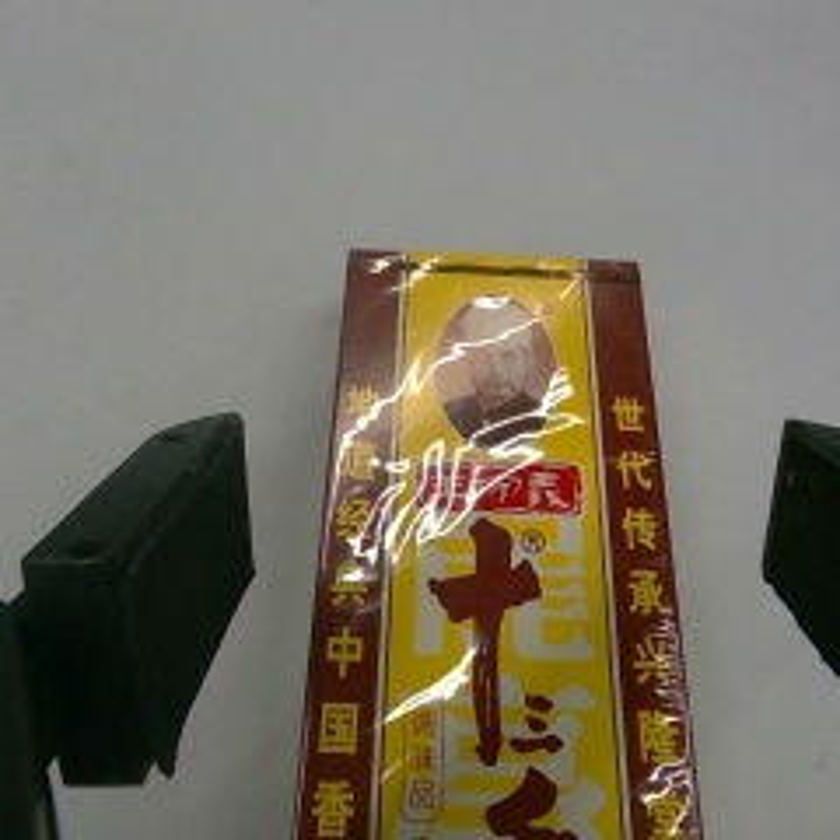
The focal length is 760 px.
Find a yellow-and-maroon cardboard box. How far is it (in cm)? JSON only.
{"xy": [498, 712], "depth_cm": 11.3}
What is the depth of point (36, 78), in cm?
20.3
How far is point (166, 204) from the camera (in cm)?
18.5
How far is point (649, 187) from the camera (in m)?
0.193
